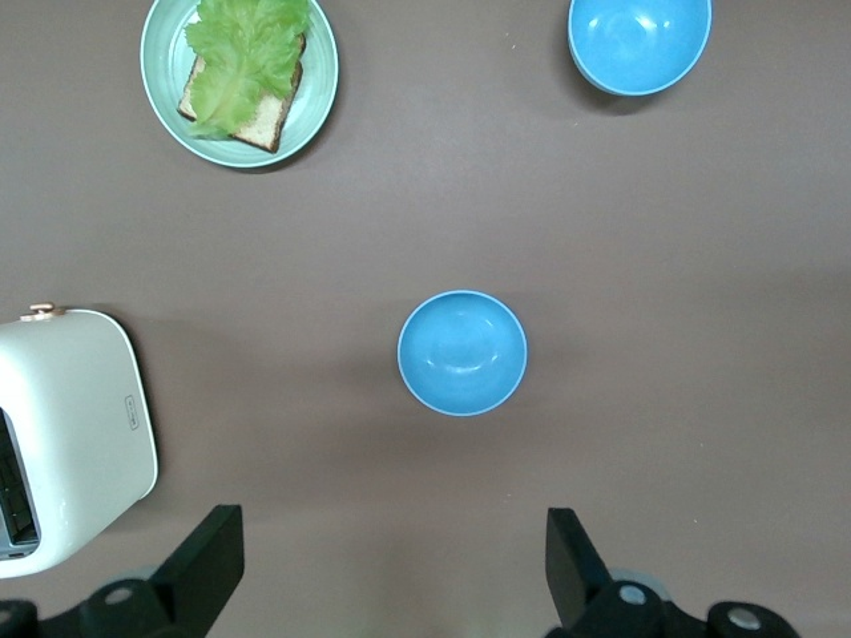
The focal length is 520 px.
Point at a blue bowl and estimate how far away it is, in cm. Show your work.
Position in the image: (462, 352)
Opposite edges: (398, 352), (527, 352)
Size in pixels = 527 − 398 = 129 px
True size ≈ 13.7 cm
Distance = focal length × true size / size in pixels = 520 × 13.7 / 129 = 55.2 cm
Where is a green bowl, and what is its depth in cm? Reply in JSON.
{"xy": [166, 59], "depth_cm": 52.5}
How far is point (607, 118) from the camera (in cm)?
54.1
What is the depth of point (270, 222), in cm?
56.4
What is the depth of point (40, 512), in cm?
45.0
